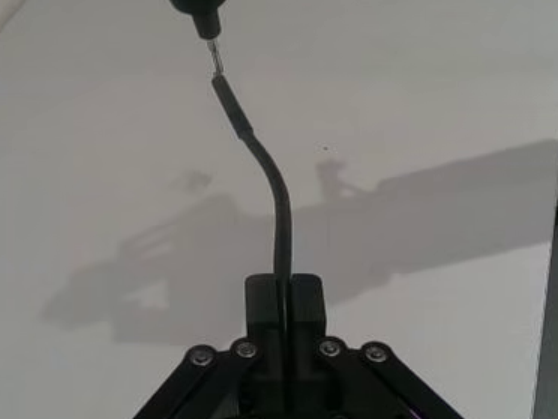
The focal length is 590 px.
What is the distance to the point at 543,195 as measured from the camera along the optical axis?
32.1 centimetres

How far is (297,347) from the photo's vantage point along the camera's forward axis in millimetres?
149

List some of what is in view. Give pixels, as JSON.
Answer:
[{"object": "data cable", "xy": [279, 197]}]

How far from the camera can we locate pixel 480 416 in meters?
0.247

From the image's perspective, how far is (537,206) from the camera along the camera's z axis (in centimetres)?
31.8
